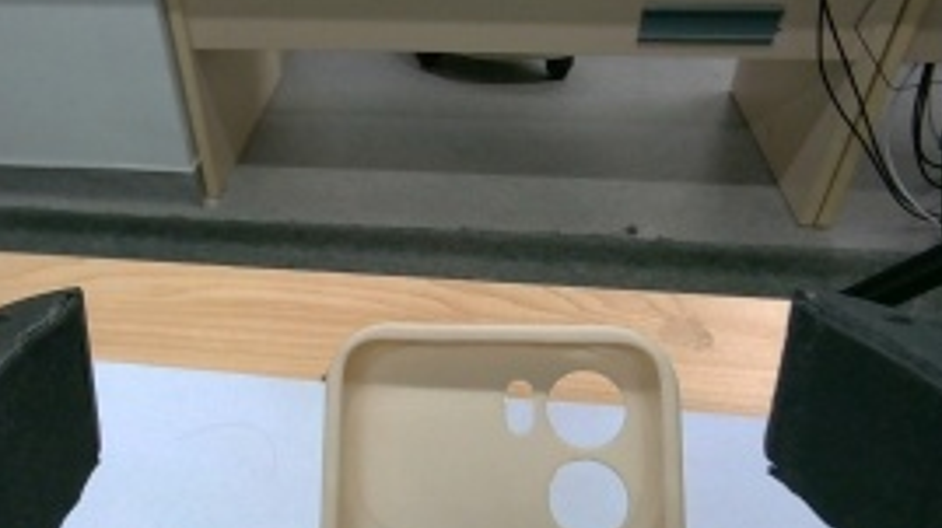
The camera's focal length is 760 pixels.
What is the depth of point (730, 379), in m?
0.33
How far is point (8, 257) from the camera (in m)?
0.44
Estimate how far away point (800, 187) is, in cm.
145.2
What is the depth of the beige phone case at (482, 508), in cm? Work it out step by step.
True size ≈ 8.0 cm
Edge pixels: (323, 508), (681, 508)
Size in the image = 681 - 323 = 358 px
Depth = focal length * true size / size in the image = 760 * 8.0 / 358 = 17.0 cm
